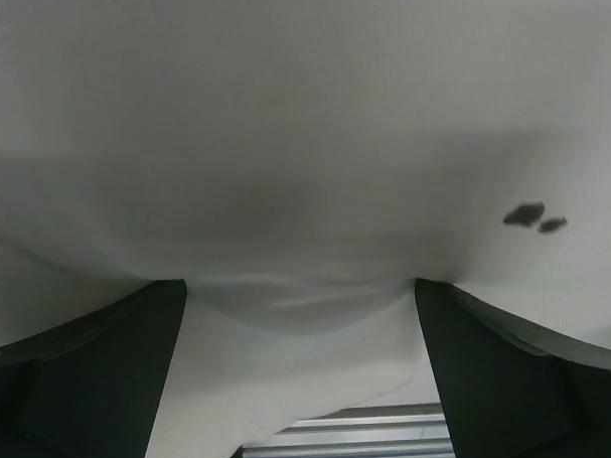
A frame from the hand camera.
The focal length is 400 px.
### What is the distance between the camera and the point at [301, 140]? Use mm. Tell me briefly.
About 107 mm.

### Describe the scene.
A pale, greyish-white fabric with soft creases fills most of the view, with two small dark marks on its right side. Two dark gripper fingers reach in from the lower left and lower right. Between them, at the bottom edge, some grey metallic-looking strips are visible.

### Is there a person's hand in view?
No, there is no hand in view.

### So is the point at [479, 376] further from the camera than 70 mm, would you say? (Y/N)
Y

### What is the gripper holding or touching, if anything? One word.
Fabric

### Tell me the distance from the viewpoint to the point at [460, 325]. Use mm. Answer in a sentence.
I'd estimate 109 mm.

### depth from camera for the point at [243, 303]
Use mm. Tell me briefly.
144 mm or so.

